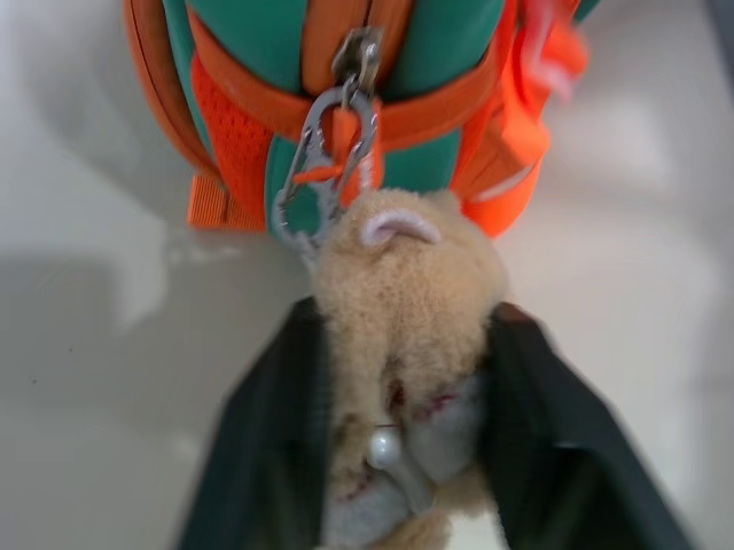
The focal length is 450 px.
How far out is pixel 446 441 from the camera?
0.260 ft

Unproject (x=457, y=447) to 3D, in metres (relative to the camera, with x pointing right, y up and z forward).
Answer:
(0.016, -0.029, 0.079)

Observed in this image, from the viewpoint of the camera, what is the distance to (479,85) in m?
0.097

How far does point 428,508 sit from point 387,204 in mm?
56

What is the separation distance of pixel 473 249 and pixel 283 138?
4.7 centimetres

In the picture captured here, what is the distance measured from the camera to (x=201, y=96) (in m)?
0.105

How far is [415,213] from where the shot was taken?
8.1 centimetres

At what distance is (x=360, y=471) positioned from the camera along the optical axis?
0.083 meters

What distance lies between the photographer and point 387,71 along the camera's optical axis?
0.291 feet

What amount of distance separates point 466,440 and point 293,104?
0.236 feet

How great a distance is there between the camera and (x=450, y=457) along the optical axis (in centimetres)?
8.0

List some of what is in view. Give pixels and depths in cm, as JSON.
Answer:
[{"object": "metal clip", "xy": [328, 162], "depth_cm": 9.1}]

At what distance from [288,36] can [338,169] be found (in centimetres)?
2.6

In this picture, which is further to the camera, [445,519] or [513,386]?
[445,519]

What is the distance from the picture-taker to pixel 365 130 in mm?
86

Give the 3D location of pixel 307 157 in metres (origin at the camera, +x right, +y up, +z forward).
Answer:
(-0.012, 0.024, 0.092)
